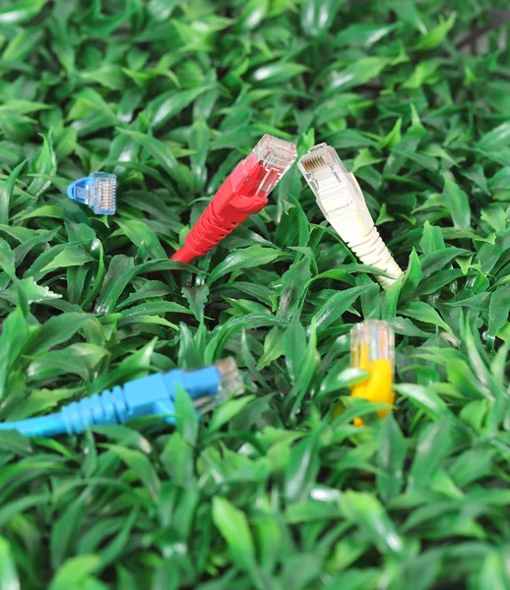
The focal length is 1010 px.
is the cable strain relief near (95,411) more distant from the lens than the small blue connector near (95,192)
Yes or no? no
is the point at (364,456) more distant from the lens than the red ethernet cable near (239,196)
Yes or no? no
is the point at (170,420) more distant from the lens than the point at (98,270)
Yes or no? no
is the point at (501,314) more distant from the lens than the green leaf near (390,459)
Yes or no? yes
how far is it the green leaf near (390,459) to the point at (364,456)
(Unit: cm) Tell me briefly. Around 0.6 cm.
